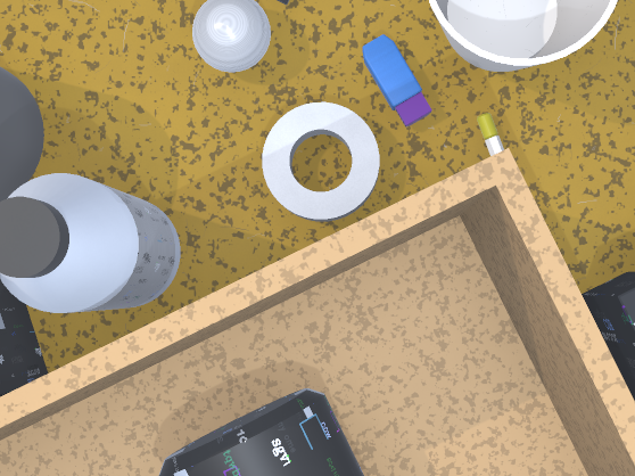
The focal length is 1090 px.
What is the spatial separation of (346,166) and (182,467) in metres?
0.180

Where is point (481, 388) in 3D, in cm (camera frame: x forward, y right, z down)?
(56.2, 8.5, 7.8)

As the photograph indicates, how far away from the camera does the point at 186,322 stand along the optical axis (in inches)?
15.87

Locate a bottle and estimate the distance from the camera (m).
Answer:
[80,246], 0.429 m

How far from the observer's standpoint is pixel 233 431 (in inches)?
19.10

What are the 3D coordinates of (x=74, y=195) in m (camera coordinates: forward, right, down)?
(0.441, -0.098, -0.017)

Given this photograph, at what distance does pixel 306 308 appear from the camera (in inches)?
22.37

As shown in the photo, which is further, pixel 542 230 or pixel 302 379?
pixel 302 379

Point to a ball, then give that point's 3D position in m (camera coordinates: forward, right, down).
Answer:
(231,32), at (0.540, -0.042, -0.101)

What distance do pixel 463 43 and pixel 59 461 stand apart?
0.297m

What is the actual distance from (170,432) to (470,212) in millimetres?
195

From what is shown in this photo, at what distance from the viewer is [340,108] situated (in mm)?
556

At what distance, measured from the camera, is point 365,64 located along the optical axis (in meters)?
0.570

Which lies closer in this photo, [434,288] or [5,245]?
[5,245]

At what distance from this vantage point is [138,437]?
1.868 ft

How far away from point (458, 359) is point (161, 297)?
0.159m

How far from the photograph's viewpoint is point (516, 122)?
1.870 feet

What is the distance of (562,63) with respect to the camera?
0.570 m
